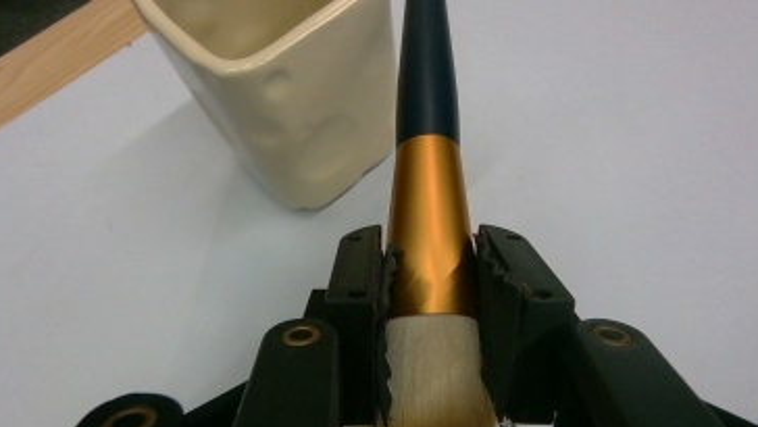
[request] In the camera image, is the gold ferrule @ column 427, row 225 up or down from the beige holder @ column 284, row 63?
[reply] down
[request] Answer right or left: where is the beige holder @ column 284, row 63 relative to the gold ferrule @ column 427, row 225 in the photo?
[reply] left
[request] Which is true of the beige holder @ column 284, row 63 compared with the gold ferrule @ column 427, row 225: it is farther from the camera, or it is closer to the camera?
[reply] farther
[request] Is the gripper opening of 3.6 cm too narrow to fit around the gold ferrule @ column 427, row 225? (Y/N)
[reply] N.
